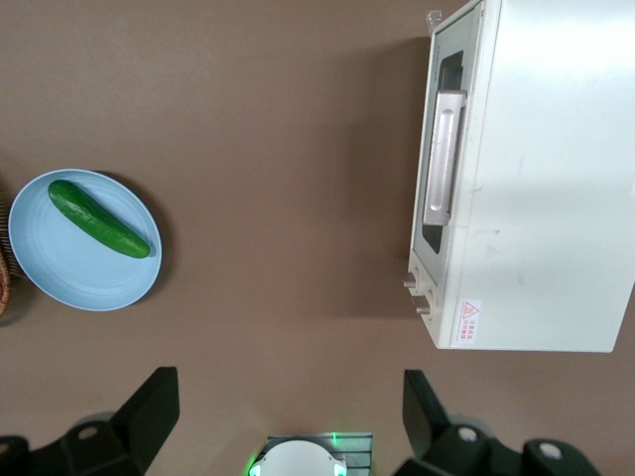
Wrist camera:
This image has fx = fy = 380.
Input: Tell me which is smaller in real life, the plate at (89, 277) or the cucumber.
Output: cucumber
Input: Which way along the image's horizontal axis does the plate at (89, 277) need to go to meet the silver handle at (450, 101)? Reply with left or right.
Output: right
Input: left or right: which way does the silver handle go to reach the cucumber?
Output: left
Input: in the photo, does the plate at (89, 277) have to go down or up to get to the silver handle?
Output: up
